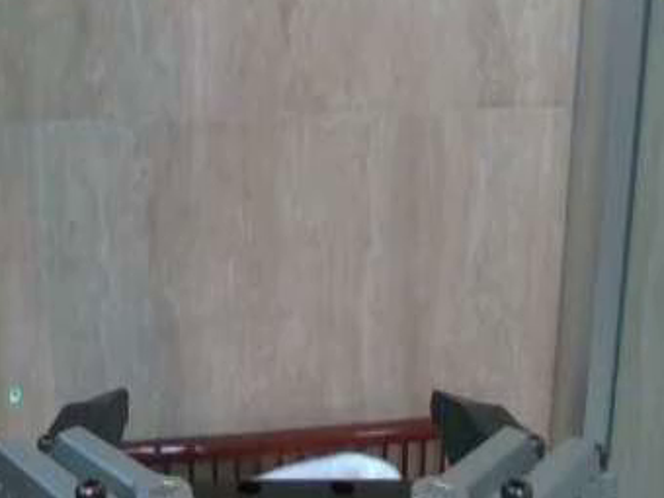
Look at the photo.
Pixel <235, 30> lies at roughly 438 mm from the camera.
For pixel <520, 250> versus pixel <239, 49>, closer to the camera is pixel <239, 49>.
The picture puts pixel <563, 307> at a depth of 543 mm.
